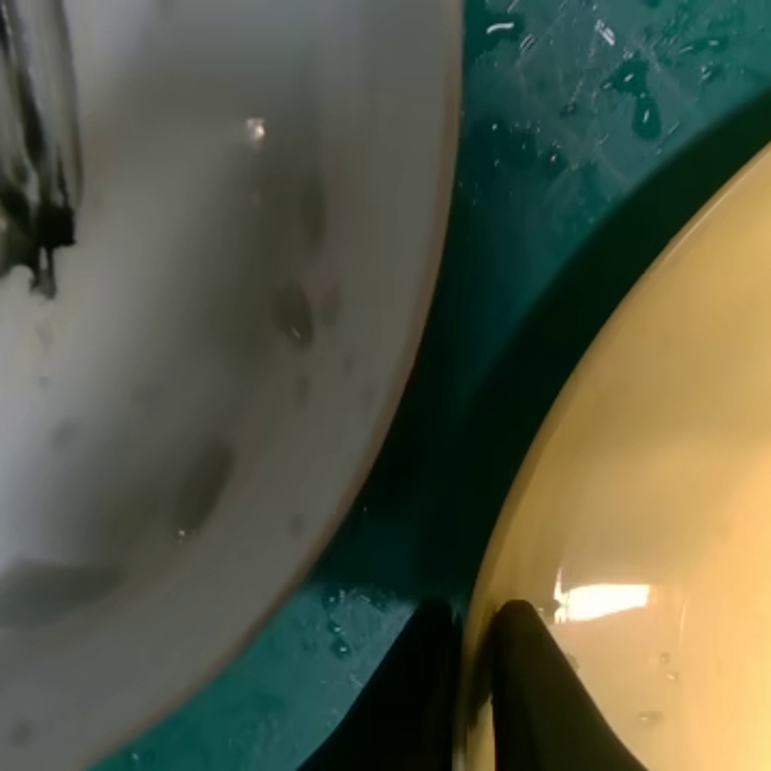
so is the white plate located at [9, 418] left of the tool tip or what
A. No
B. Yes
B.

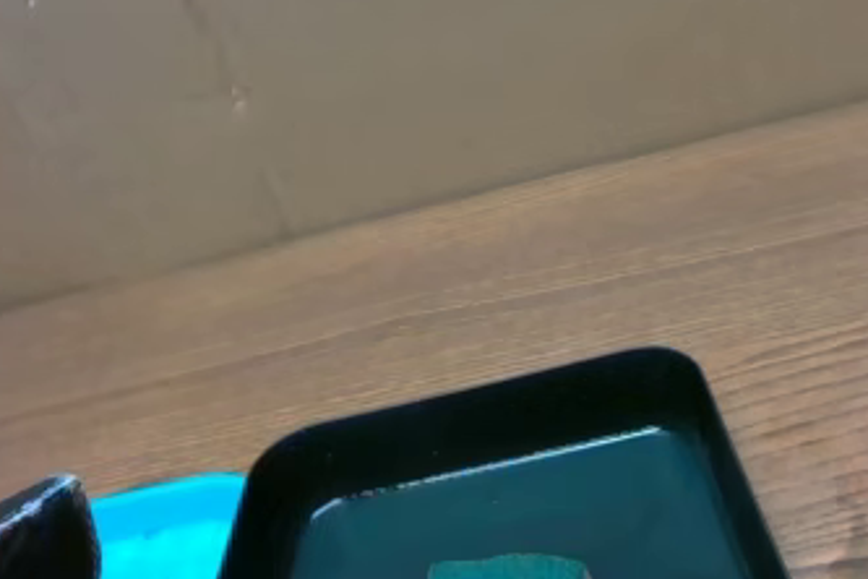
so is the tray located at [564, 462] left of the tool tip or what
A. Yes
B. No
B.

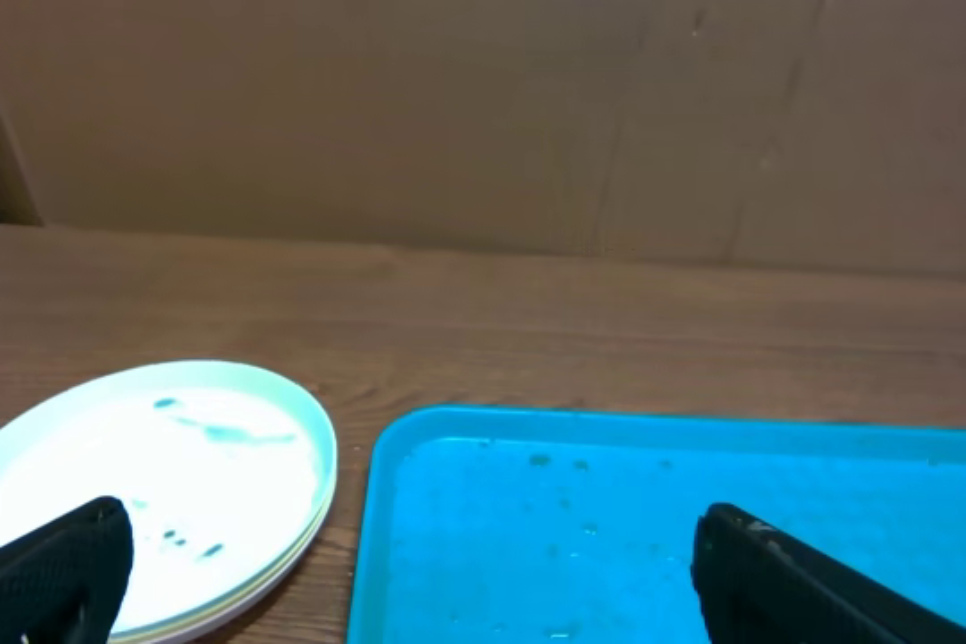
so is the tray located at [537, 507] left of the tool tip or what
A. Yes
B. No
B.

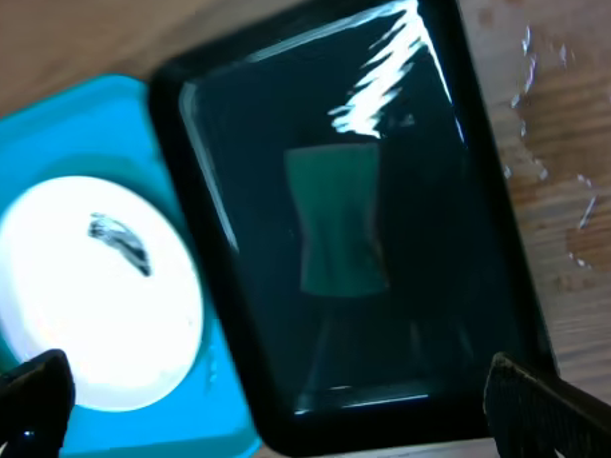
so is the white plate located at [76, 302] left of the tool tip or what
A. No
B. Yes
B.

